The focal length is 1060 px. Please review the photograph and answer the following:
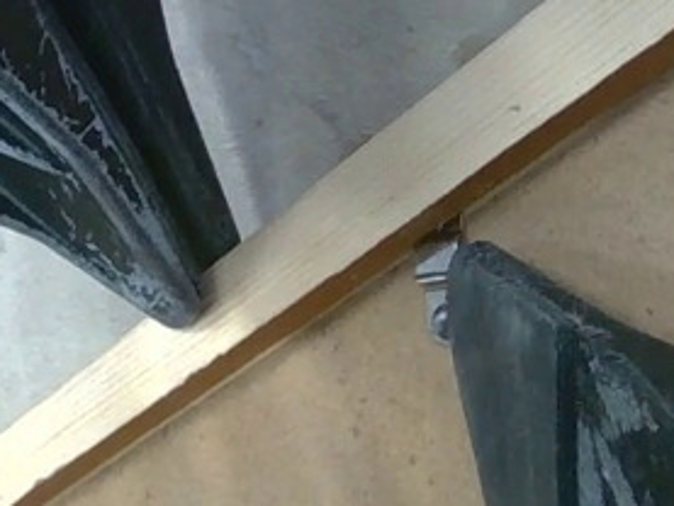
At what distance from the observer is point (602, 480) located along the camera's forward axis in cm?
10.1

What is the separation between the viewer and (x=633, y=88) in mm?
146

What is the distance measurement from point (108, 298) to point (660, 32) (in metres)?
0.127

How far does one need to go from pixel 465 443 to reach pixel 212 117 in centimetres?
8.7

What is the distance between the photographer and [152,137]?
0.157 metres

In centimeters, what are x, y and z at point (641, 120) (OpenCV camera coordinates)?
(4.0, -1.8, 14.6)

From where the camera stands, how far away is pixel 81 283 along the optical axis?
22.7 cm

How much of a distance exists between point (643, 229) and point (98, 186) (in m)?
0.075

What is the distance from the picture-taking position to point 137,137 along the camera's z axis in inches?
6.18

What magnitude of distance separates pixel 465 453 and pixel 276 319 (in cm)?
3.7

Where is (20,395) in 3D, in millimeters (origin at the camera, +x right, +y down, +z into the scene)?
(-72, 32, 234)

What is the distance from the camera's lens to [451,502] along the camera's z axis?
6.16 inches

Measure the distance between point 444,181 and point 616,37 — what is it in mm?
31

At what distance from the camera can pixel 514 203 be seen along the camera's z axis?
0.156 m

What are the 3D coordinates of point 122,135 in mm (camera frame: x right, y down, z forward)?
(-32, -17, 152)

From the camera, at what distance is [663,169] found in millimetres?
144

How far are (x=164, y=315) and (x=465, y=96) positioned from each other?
0.061 m

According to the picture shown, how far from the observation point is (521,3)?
169mm
